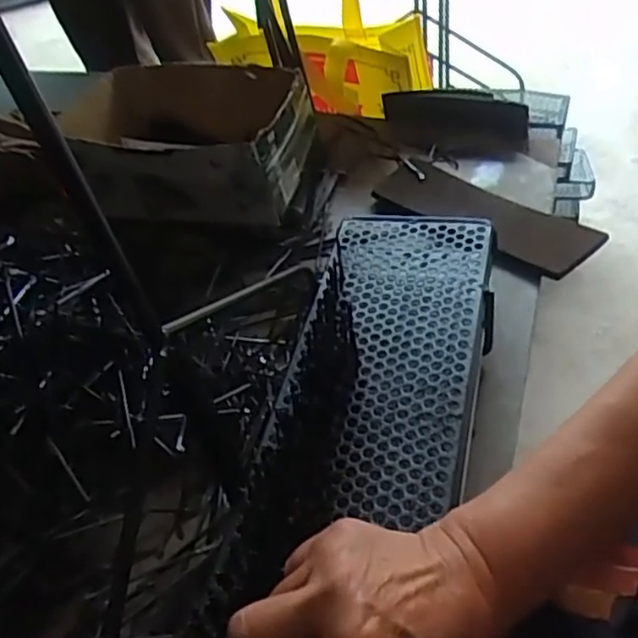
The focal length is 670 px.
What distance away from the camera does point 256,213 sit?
77.3 cm

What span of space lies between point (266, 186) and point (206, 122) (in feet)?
0.69

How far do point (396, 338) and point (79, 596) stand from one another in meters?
0.31

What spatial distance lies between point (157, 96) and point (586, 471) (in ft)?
2.52

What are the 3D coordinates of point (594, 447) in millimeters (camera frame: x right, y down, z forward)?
(134, 62, 325)

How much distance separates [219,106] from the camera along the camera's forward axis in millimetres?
875

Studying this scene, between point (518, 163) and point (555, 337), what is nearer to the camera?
point (518, 163)

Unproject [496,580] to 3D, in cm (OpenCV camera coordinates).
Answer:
(8.2, 12.1, 30.9)

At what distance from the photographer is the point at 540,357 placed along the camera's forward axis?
122.3cm

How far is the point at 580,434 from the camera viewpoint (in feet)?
1.10

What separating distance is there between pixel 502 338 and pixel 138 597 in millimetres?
388

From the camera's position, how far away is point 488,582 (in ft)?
1.01

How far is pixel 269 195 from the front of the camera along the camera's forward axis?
0.76m

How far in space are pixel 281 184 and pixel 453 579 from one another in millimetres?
543

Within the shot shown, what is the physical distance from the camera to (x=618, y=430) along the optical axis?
0.32 m

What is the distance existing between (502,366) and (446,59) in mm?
974

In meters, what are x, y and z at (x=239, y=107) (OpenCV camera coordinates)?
(-0.103, -0.271, 0.859)

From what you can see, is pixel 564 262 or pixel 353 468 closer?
pixel 353 468

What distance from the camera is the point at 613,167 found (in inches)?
62.21

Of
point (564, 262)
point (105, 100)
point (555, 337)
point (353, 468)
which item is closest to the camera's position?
point (353, 468)

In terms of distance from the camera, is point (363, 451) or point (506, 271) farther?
point (506, 271)

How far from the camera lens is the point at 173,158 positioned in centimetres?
73.4

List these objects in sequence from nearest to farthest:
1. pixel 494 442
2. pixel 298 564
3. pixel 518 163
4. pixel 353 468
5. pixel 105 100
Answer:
pixel 298 564 → pixel 353 468 → pixel 494 442 → pixel 518 163 → pixel 105 100
